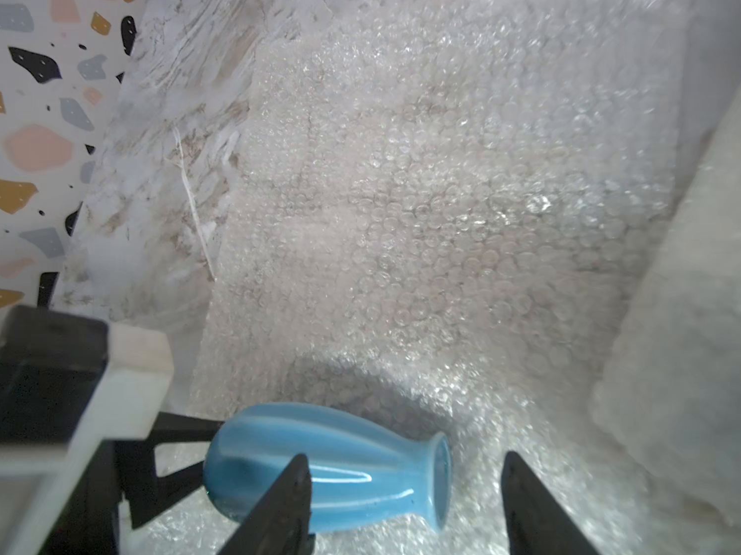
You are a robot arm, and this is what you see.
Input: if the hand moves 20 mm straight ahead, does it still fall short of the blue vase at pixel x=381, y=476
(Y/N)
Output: Y.
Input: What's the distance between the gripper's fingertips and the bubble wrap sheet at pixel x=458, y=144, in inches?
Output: 6.9 in.
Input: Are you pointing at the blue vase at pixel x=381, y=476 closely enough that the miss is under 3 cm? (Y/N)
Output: N.
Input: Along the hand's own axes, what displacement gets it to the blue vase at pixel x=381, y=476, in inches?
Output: 0.5 in to the left, 2.0 in down, 1.4 in forward.
